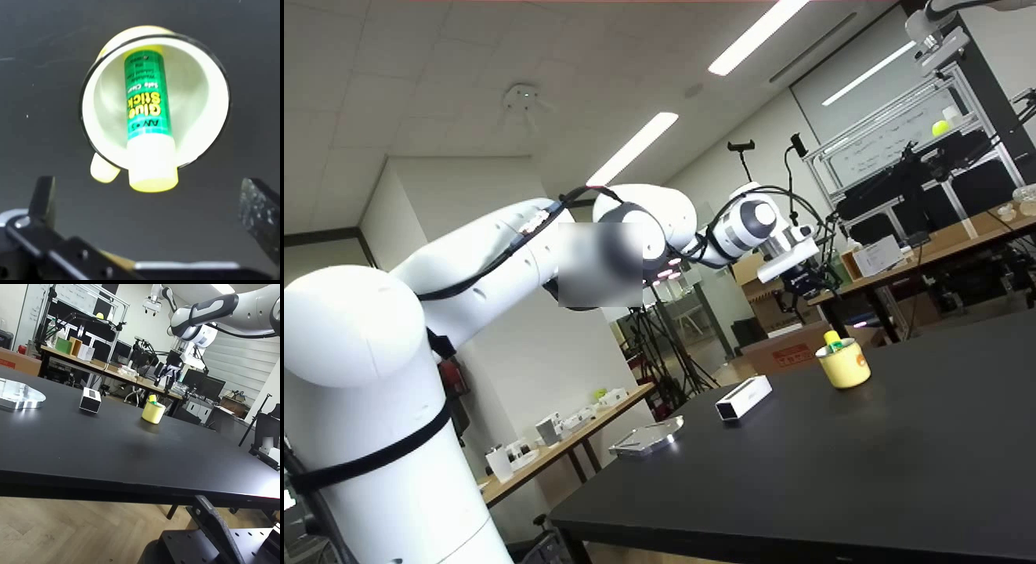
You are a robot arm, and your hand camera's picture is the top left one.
The point at <114, 82> appears at a camera distance of 28 cm.
Measured in 3D, the distance from the point at <195, 164> to the green glue stick at pixel <146, 92> is 13 cm.
Going straight from the point at <207, 62> to the point at <207, 260> covers 26 cm.
The distance from the camera to the point at <70, 228> exceeds that to the green glue stick at pixel <146, 92> by 14 cm.
Looking through the camera, the point at <252, 38> is about 30 cm away.
From the viewpoint of this photo, the point at <207, 62> is 22 cm away.
The extra depth of the point at <195, 164> over the point at <15, 31> is 7 cm.
